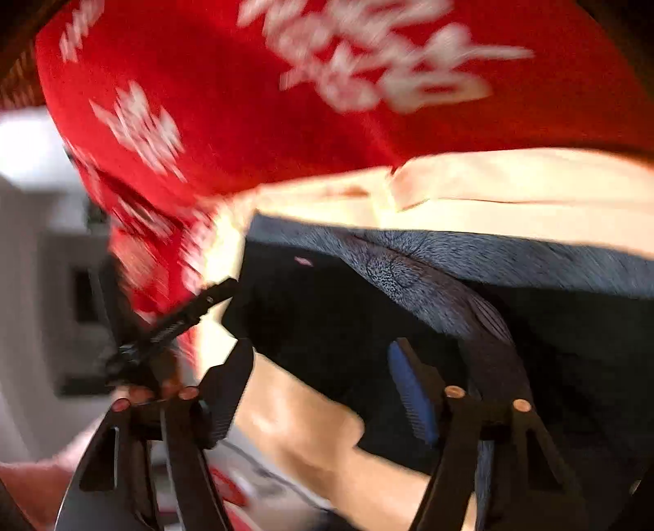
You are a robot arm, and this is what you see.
Of the pants near [348, 319] and pixel [227, 162], the lower depth value goes to the pants near [348, 319].
The estimated depth of pixel [113, 360] from the camera is 5.7in.
The distance between the lens and pixel [320, 65] is 5.5in.
The range offset of pixel [348, 306] beyond pixel [394, 315] is 1.3in.
Pixel [441, 303] lies at roughly 6.9in from the camera.
The camera sees pixel [478, 319] at a depth of 6.1in.
